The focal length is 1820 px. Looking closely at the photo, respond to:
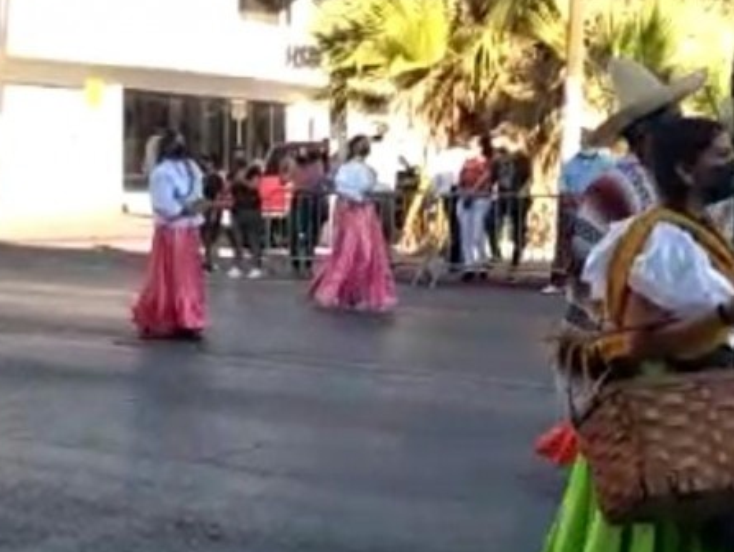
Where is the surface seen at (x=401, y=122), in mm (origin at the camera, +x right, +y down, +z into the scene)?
(452, -2025, 24176)

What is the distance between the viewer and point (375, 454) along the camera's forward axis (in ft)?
29.6

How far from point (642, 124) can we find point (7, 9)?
3409 cm

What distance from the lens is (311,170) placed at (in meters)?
24.0

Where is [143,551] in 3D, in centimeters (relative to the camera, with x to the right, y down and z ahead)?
(-84, 103, 677)

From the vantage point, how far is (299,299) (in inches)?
740

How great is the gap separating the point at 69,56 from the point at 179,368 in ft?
94.9

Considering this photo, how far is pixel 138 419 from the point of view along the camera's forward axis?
393 inches

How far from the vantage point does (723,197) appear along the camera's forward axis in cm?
469

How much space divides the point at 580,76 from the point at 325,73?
4.83 metres

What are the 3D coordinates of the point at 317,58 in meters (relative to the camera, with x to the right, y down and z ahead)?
(-0.68, -2.98, 25.07)

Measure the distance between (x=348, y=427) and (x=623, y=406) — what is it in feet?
18.6

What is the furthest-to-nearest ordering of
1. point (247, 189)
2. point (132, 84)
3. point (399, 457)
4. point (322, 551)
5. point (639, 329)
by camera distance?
point (132, 84), point (247, 189), point (399, 457), point (322, 551), point (639, 329)

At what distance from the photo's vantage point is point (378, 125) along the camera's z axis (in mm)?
24680

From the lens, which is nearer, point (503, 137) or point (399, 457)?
point (399, 457)

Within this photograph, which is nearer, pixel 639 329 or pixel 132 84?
pixel 639 329

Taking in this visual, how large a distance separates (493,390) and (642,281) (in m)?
7.29

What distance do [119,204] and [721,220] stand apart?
38.7 m

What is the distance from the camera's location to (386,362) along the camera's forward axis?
1310cm

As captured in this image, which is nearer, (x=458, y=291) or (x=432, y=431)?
(x=432, y=431)

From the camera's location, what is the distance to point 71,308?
17350mm

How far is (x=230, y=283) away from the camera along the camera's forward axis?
69.2 feet

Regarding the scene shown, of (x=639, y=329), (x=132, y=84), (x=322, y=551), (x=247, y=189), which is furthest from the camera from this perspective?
(x=132, y=84)
